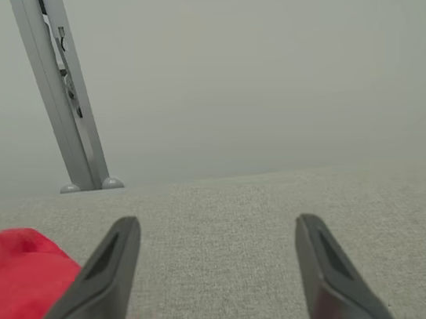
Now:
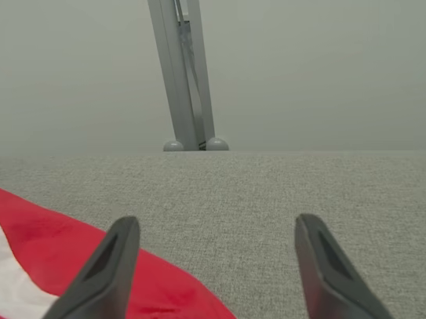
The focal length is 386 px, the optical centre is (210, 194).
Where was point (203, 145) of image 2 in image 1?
[99, 185]
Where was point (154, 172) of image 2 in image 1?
[29, 215]
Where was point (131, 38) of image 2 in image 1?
[15, 91]
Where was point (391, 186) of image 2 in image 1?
[229, 204]
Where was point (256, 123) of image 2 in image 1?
[146, 160]
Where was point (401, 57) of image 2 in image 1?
[259, 95]
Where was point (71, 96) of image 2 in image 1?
out of view
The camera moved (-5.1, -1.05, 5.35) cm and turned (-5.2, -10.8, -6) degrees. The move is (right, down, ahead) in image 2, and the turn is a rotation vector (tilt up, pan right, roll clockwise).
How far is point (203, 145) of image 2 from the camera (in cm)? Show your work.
In image 1: (99, 185)
Lens distortion: small
Corrected for the turn = (99, 185) rotated by (5.2, 10.8, 6) degrees = (177, 143)
Disparity in x = 177 - 203 = -26 px
Pixels from centre = 177 - 210 = -33 px
Depth = (focal length * move right - pixels from centre * move ahead) / disparity = (386 * (-5.1) - (-33) * 5.35) / (-26) = (-1968.6 - (-176.55)) / (-26) = -1792.05 / (-26) = 68.9 cm
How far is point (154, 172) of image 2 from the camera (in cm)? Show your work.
In image 1: (29, 215)
Lens distortion: small
Corrected for the turn = (29, 215) rotated by (5.2, 10.8, 6) degrees = (112, 166)
Disparity in x = 112 - 154 = -42 px
Pixels from centre = 112 - 210 = -98 px
Depth = (focal length * move right - pixels from centre * move ahead) / disparity = (386 * (-5.1) - (-98) * 5.35) / (-42) = (-1968.6 - (-524.3)) / (-42) = -1444.3 / (-42) = 34.4 cm
